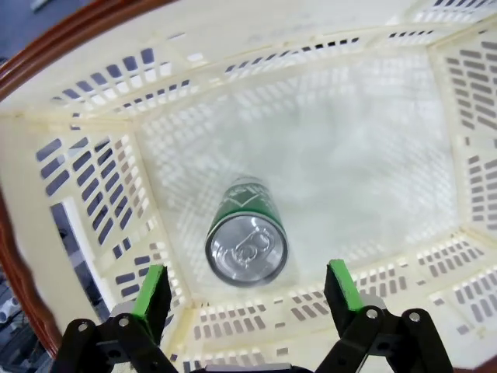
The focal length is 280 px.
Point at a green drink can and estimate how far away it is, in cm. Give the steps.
Location: (245, 244)
Endpoints: (209, 231), (284, 231)
Size in pixels = 284 - 209 = 75 px
True size ≈ 4.6 cm
Depth = focal length · true size / size in pixels = 280 · 4.6 / 75 = 17.2 cm
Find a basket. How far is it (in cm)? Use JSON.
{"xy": [356, 104], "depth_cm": 27.0}
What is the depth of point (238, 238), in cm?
17.0
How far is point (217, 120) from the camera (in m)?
0.282
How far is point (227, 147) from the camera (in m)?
0.287
